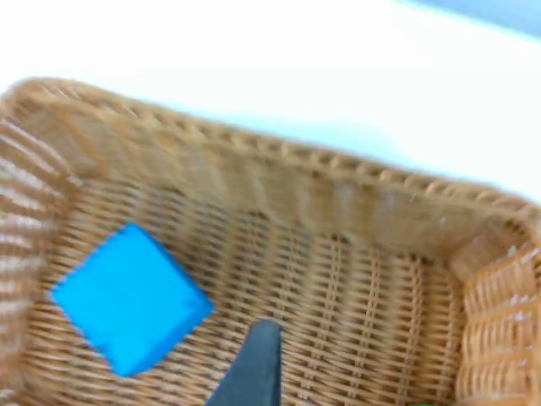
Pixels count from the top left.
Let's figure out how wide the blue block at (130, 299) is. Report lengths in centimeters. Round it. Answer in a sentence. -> The blue block at (130, 299) is roughly 5 cm across.
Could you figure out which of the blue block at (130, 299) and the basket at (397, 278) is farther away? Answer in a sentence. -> As for the blue block at (130, 299) and the basket at (397, 278), the farther away is the basket.
